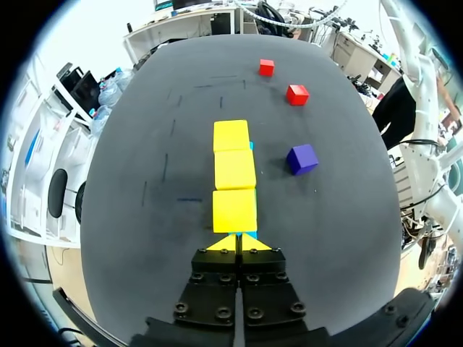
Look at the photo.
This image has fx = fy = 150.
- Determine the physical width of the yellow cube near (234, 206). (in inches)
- The yellow cube near (234, 206) measures 1.2 in across.
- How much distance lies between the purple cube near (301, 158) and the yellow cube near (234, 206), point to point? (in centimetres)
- The vector from the purple cube near (301, 158) to the yellow cube near (234, 206) has a length of 12.3 cm.
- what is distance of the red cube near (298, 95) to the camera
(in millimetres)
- From where the picture was taken, the red cube near (298, 95) is about 231 mm away.
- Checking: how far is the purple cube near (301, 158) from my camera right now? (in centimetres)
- Relative to the camera, the purple cube near (301, 158) sits at a depth of 18.4 cm.
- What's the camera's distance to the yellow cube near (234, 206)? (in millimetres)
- In this image, the depth of the yellow cube near (234, 206) is roughly 107 mm.
